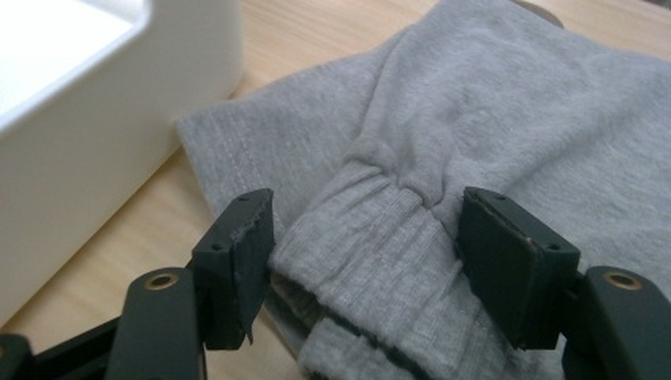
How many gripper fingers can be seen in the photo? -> Two gripper fingers can be seen.
Distance of the spot at (x=372, y=238) from camera < 5 cm? -> nope
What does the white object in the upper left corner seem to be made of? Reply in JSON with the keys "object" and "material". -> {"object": "white object in the upper left corner", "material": "plastic"}
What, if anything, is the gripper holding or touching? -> The gripper is pinching a bunched-up part of a grey piece of fabric.
quick q: the spot at (x=258, y=293) farther from cam than the spot at (x=391, y=22)? -> nope
